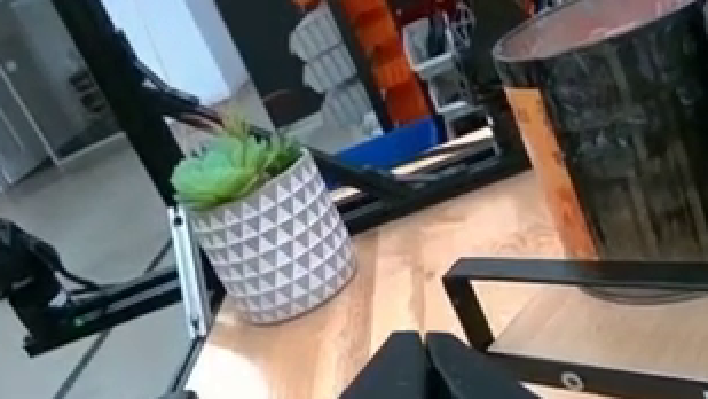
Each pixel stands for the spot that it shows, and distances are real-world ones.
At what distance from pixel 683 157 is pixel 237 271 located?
518 millimetres

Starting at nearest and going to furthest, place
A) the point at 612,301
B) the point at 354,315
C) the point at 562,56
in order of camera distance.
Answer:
the point at 562,56 → the point at 612,301 → the point at 354,315

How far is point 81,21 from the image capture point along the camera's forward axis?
75.3 centimetres

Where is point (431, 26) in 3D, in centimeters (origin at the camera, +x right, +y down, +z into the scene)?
(27.7, -61.3, 268.6)

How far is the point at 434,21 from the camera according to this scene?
2.68 m

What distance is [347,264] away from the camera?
720mm

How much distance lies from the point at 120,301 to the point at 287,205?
1.170 feet

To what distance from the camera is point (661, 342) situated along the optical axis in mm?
220

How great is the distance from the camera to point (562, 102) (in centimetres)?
22.8

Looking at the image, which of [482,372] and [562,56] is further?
[562,56]

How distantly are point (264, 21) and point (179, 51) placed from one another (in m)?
0.88

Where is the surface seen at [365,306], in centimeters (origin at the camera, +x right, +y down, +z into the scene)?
(1.0, 9.5, 66.0)

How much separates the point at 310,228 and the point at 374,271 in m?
0.08

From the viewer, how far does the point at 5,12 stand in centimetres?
557.0

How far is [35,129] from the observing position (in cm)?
580.8

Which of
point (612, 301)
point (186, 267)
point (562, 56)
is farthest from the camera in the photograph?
point (186, 267)

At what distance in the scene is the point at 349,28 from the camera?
285.6 cm

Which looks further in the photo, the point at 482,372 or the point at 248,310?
the point at 248,310

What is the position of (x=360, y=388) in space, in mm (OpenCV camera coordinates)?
(1, 22, 84)

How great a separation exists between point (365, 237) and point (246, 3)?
4312mm

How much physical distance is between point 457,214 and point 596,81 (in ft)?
1.79

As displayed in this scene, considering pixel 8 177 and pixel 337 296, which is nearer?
pixel 337 296

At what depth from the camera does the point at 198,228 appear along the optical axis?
68.6 centimetres
